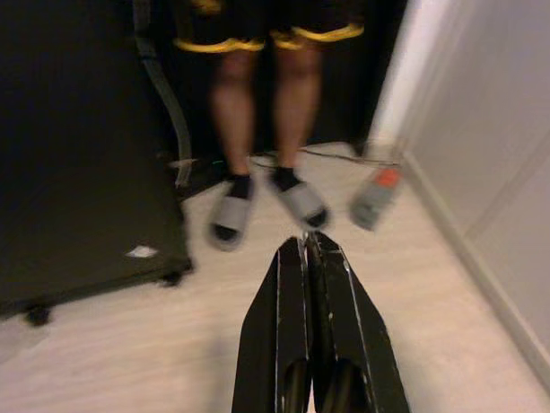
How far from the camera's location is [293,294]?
0.08m

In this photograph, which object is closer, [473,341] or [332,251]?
[332,251]

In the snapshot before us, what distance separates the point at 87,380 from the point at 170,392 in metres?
0.18

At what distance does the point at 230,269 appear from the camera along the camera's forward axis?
997 mm

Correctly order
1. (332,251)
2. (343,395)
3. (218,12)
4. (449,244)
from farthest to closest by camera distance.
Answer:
1. (449,244)
2. (218,12)
3. (332,251)
4. (343,395)

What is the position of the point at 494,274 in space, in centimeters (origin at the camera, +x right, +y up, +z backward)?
(53.4, -16.5, -89.7)

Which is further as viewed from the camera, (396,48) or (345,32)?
(396,48)

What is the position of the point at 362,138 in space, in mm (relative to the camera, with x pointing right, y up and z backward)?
(284, 220, -1217)

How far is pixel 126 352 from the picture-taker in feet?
2.81

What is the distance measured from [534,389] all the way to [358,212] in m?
0.57

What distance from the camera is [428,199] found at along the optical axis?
1.11m

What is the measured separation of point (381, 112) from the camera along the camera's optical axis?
1128 millimetres

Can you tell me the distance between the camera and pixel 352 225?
110.3 cm

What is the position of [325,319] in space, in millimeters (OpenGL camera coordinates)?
(10, -22, -74)

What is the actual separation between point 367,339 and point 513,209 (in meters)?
0.90

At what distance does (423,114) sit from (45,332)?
1.14 metres

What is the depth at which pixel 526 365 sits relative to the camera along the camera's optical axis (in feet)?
2.79

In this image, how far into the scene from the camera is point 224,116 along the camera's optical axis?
0.89 meters

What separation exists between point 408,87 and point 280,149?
413mm

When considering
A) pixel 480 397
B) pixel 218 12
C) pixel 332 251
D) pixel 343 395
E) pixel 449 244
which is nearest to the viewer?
pixel 343 395

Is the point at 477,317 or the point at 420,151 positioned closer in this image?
the point at 477,317

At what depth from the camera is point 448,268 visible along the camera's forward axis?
102.0 cm

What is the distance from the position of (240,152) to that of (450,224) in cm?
60.8
